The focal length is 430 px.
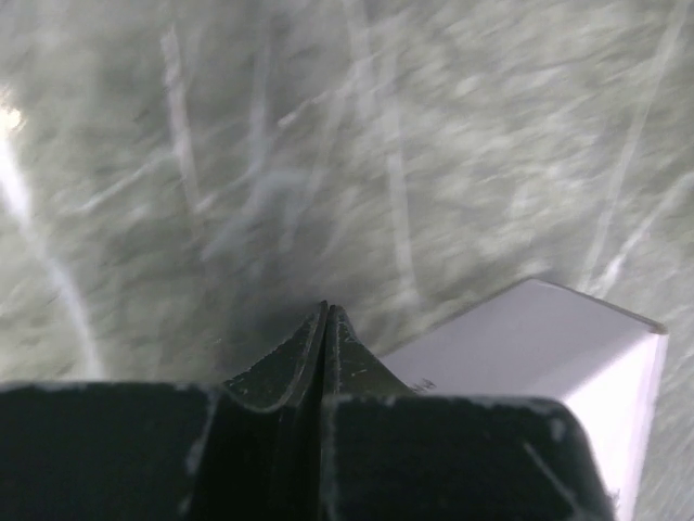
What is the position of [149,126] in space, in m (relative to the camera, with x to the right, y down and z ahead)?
(-0.051, -0.035, 0.109)

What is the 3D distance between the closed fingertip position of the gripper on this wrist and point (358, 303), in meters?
0.017

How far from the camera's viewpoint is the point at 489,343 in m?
0.176

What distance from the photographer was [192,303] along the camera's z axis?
0.426ft

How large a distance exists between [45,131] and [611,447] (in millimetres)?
234

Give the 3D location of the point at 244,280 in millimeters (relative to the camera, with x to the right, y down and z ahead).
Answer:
(-32, 6, 136)

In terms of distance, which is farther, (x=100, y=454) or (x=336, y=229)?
(x=336, y=229)

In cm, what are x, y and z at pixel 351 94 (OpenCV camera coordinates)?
(0.2, -5.3, 13.3)

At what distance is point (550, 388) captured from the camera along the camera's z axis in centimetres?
15.2

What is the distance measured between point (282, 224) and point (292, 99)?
0.124 feet

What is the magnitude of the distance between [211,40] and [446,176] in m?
0.094

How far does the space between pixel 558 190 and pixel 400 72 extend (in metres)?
0.107

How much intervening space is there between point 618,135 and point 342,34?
16.1cm

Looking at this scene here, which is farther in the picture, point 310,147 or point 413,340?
point 413,340

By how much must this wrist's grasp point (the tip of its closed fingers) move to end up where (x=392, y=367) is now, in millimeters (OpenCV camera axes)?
(25, 25, 24)

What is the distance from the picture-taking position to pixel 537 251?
0.207m

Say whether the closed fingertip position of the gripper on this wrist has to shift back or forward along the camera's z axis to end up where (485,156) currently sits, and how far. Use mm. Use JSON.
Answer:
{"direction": "forward", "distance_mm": 21}

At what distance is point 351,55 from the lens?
0.129 meters

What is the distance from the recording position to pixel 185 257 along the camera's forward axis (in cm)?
12.4

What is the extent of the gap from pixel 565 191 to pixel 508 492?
0.204 meters

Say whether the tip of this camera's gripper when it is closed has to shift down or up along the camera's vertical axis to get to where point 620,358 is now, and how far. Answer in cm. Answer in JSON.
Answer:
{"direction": "down", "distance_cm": 1.8}

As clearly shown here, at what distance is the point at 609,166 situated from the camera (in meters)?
0.215

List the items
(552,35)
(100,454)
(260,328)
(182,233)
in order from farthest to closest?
(552,35) → (260,328) → (182,233) → (100,454)

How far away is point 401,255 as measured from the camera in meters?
0.165

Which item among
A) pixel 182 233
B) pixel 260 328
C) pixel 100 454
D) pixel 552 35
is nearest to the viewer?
pixel 100 454

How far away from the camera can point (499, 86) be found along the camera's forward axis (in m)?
0.162
